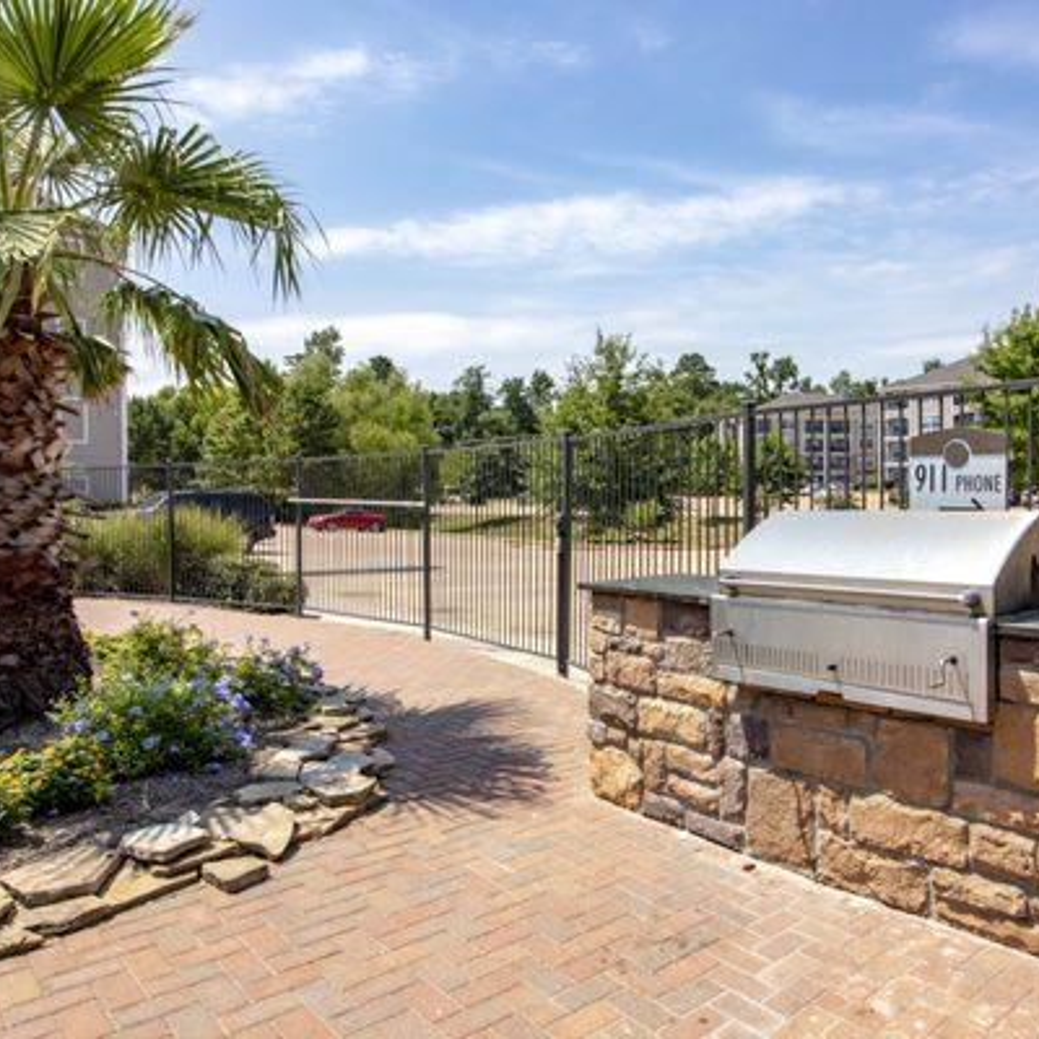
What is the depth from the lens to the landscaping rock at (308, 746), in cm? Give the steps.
Opposite edges: (286, 744), (336, 744)
Real size across the view ≈ 28.6 cm
Size in the image = 336 - 286 = 50 px
Focal length ≈ 920 px
Depth = focal length * real size / size in the image = 920 * 28.6 / 50 = 526.2 cm
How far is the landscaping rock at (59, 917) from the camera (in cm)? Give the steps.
Opposite edges: (22, 927), (111, 907)
Real size across the view ≈ 33.9 cm
Size in the image = sqrt((111 - 22)^2 + (927 - 907)^2) = 91 px
Depth = focal length * real size / size in the image = 920 * 33.9 / 91 = 342.7 cm
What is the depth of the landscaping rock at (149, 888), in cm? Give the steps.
Opposite edges: (107, 906), (197, 871)
Real size across the view ≈ 38.4 cm
Size in the image = sqrt((197 - 107)^2 + (906 - 871)^2) = 97 px
Depth = focal length * real size / size in the image = 920 * 38.4 / 97 = 364.2 cm
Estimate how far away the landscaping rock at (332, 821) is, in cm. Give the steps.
Opposite edges: (296, 831), (360, 809)
Real size across the view ≈ 32.0 cm
Size in the image = sqrt((360 - 296)^2 + (831 - 809)^2) = 68 px
Depth = focal length * real size / size in the image = 920 * 32.0 / 68 = 432.9 cm
